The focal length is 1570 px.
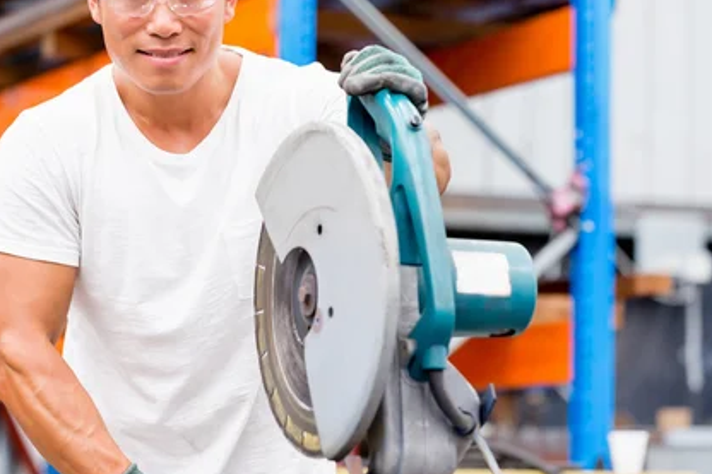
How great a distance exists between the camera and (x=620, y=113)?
12.2 metres

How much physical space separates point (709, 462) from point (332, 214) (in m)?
7.55

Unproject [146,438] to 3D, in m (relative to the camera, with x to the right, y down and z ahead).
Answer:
(-0.36, 0.35, 2.68)

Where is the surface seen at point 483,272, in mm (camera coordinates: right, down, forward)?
(160, 45, 1979)

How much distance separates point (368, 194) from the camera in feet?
6.15

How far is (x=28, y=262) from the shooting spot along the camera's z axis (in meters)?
2.54

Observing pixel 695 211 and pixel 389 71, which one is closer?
pixel 389 71

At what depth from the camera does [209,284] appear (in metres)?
2.60

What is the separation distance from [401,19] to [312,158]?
161 inches

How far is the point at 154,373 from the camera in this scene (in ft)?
8.68

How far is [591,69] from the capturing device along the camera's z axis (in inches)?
210

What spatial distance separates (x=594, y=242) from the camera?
17.4 ft

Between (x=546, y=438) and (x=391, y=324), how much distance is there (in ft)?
28.2

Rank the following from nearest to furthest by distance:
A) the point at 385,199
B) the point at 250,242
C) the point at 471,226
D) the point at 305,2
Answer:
1. the point at 385,199
2. the point at 250,242
3. the point at 305,2
4. the point at 471,226

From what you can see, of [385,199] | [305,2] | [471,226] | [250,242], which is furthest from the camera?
[471,226]

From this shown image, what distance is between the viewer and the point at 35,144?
259 centimetres

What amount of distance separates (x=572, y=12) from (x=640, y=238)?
6.30m

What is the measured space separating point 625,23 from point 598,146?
7.16 meters

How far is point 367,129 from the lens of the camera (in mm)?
2185

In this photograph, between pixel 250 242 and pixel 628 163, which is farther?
pixel 628 163

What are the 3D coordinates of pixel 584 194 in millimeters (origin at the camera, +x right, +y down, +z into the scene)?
(767, -144, 5295)

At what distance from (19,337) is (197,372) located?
12.3 inches

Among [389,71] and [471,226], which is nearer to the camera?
[389,71]
